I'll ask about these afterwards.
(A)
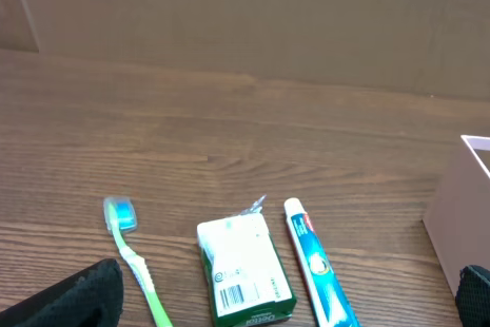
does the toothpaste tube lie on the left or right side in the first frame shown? right
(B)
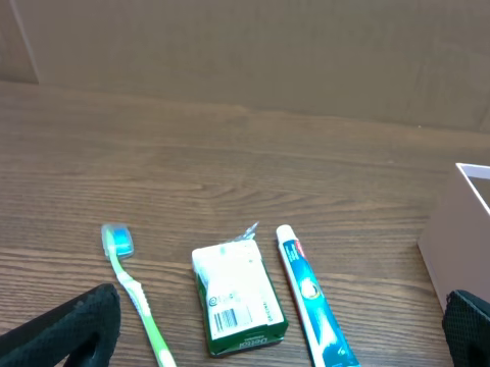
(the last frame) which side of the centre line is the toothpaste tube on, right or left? right
